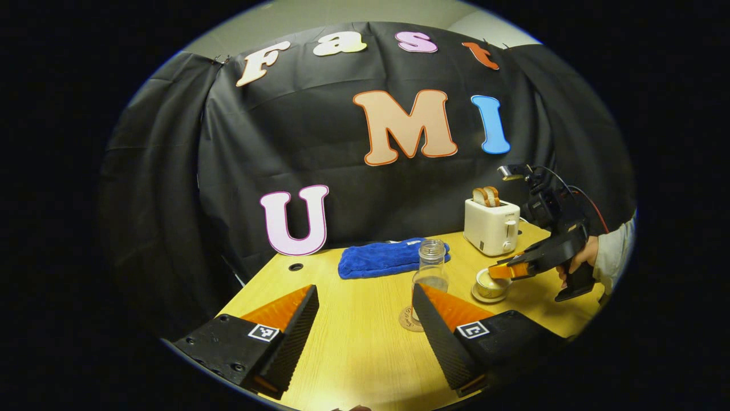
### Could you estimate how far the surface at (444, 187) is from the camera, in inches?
Seen from the camera, the surface at (444, 187) lies at a depth of 24.3 in.

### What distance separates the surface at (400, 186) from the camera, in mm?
The distance from the camera to the surface at (400, 186) is 616 mm.

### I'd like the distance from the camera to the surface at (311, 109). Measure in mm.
In camera coordinates, the surface at (311, 109) has a depth of 528 mm.

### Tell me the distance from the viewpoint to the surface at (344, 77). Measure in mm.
Measured from the camera, the surface at (344, 77) is 498 mm away.

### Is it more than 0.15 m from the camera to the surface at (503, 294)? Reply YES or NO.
YES.

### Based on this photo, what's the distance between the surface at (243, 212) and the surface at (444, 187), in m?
The Euclidean distance from the surface at (243, 212) to the surface at (444, 187) measures 0.779 m.

